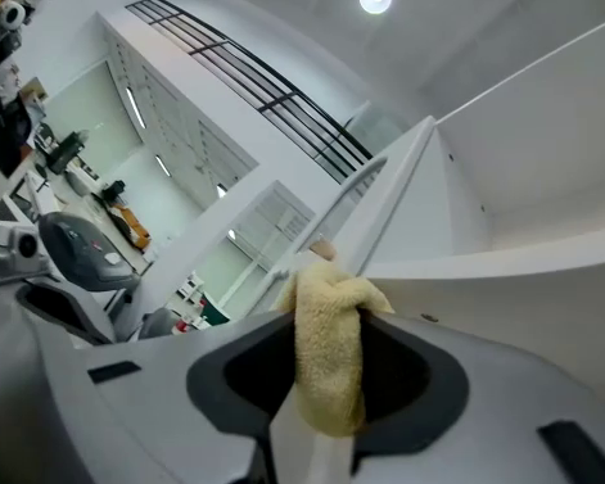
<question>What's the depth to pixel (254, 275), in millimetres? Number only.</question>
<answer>6422</answer>
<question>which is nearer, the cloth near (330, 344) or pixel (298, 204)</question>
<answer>cloth near (330, 344)</answer>
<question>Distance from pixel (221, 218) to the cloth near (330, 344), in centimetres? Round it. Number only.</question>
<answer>158</answer>
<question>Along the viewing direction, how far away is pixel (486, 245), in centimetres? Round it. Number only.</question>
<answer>23</answer>
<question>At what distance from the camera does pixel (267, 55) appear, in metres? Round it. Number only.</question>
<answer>2.19</answer>
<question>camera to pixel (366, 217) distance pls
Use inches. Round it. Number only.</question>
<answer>7</answer>
